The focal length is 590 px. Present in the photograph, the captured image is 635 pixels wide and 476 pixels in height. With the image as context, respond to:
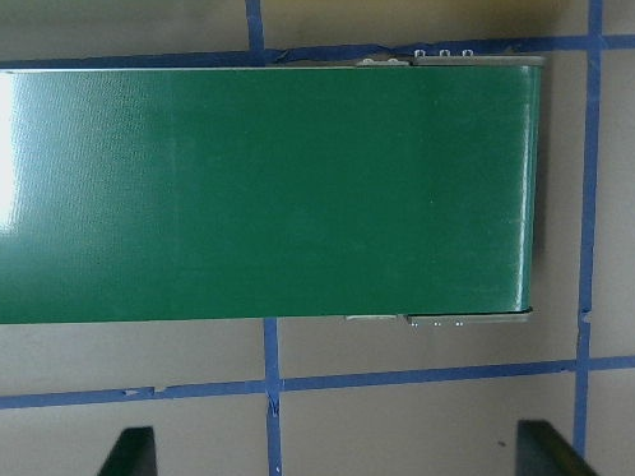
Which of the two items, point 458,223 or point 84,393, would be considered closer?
point 458,223

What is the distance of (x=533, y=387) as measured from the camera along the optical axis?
469 mm

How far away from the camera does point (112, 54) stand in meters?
0.392

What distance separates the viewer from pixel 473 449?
474mm

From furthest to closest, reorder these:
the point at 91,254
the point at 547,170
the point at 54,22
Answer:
the point at 547,170 > the point at 54,22 > the point at 91,254

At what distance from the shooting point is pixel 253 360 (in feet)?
1.456

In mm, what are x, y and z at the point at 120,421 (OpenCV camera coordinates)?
(-148, 138, 443)

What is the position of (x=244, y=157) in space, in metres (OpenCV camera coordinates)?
(-0.043, -0.047, 0.346)

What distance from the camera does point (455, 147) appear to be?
0.356 metres

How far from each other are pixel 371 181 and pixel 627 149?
21.2cm

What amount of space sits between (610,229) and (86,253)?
0.368 meters

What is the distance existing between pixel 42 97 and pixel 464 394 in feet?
1.188

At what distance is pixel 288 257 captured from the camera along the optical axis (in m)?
0.358

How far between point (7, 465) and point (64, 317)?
175mm

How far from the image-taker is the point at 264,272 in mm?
358

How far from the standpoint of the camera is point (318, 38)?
0.403m

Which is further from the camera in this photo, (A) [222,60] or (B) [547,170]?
(B) [547,170]

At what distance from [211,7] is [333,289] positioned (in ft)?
0.673

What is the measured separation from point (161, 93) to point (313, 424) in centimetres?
27.1

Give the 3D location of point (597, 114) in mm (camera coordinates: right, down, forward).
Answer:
(199, -88, 431)

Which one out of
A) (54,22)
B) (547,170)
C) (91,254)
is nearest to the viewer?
(91,254)

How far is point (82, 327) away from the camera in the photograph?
0.426 metres
